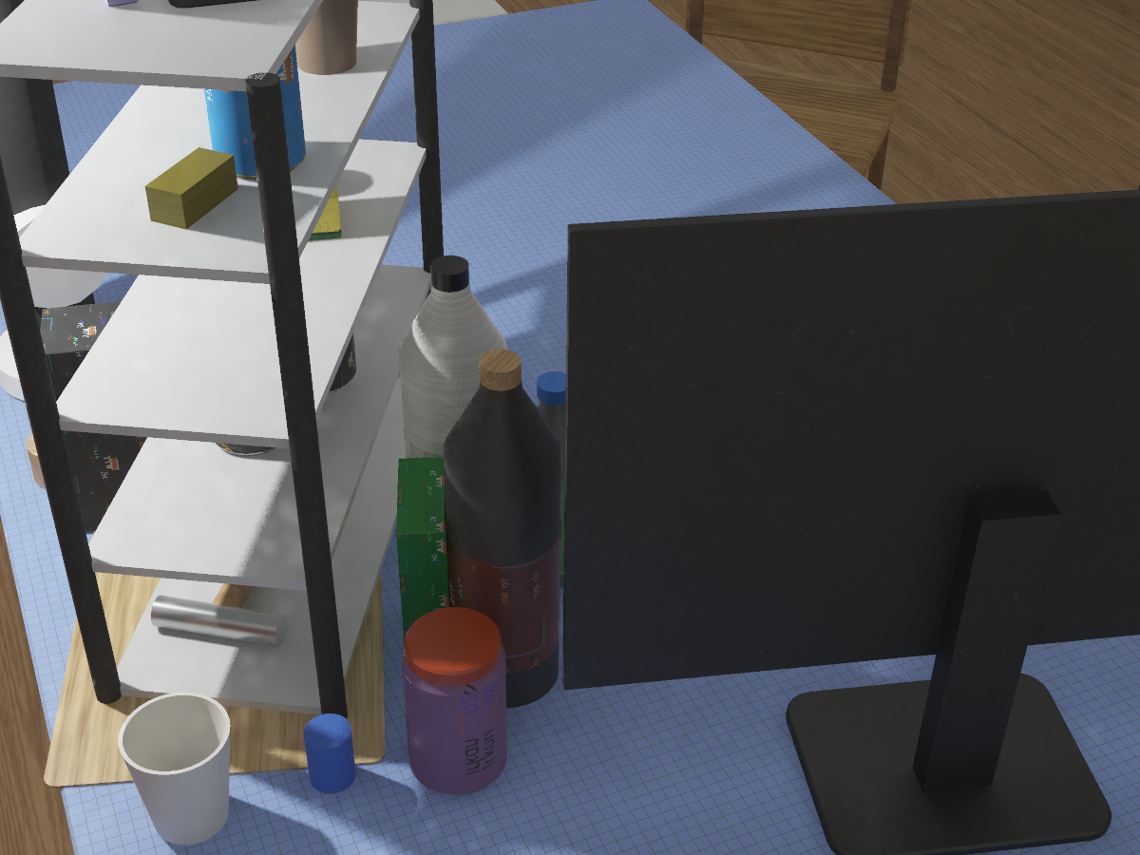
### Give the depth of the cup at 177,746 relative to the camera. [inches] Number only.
46.5

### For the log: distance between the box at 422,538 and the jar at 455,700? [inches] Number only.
5.1

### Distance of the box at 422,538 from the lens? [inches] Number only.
47.0

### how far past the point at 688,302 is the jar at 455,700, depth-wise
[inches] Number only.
8.0

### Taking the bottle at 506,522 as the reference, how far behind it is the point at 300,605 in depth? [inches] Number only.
7.7

